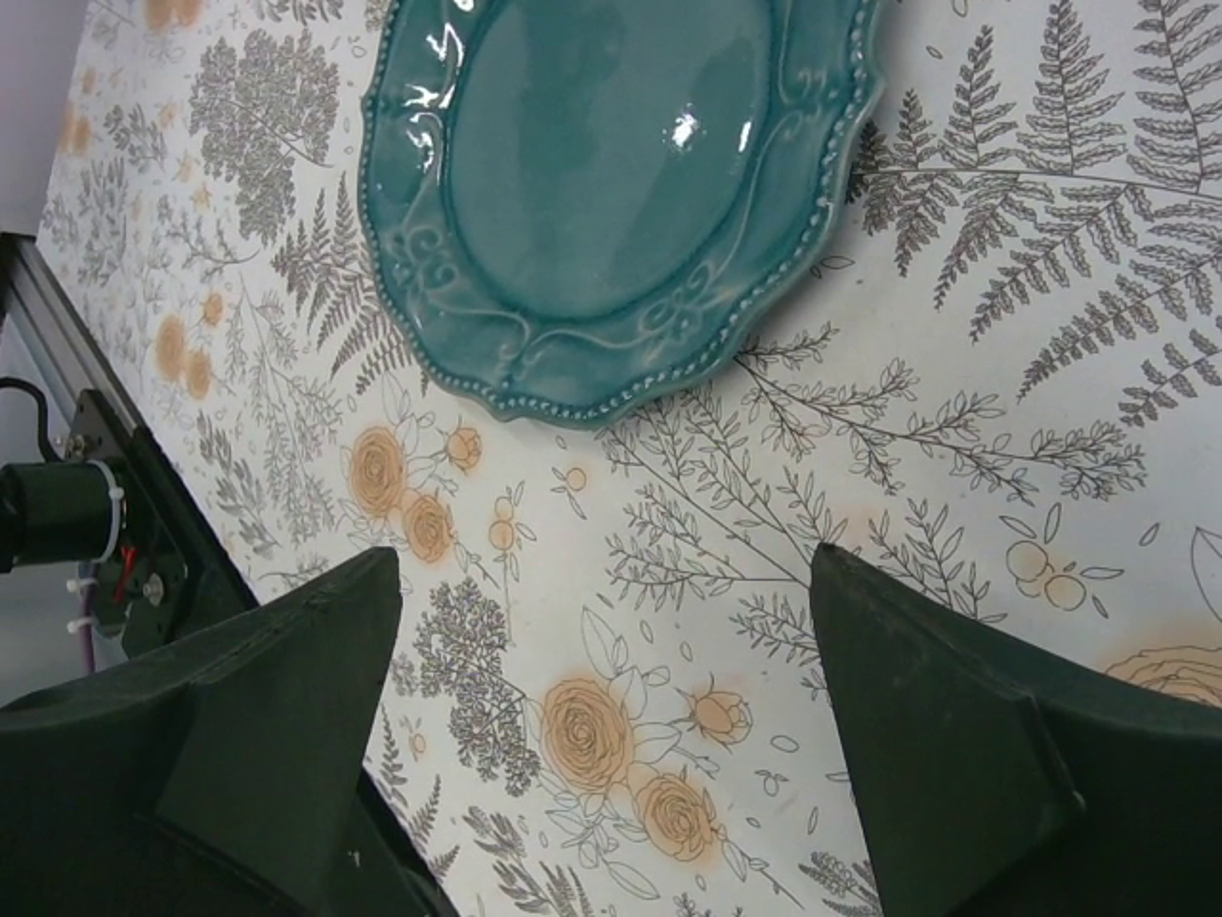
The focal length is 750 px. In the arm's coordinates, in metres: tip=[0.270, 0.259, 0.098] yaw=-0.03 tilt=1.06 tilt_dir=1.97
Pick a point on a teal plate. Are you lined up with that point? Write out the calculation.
Teal plate: pixel (600, 180)
Where the gripper would land if it went straight down: (781, 543)
Offset right in the picture ~ -0.057 m
Offset up in the picture ~ 0.116 m
Picture right, in the arm's axes = (cos(yaw), sin(yaw)) = (cos(-0.03), sin(-0.03)) = (1.000, -0.030)
Picture up, in the arm's axes = (-sin(yaw), cos(yaw)) = (0.030, 1.000)
Move = offset right * picture right + offset up * picture up = -0.057 * (1.000, -0.030) + 0.116 * (0.030, 1.000) = (-0.054, 0.118) m
Target = tip + move = (0.270, 0.259) + (-0.054, 0.118) = (0.216, 0.377) m
Distance to move = sqrt((-0.054)**2 + 0.118**2) = 0.130 m
Lined up (within 0.02 m)? 0.130 >= 0.02, so no
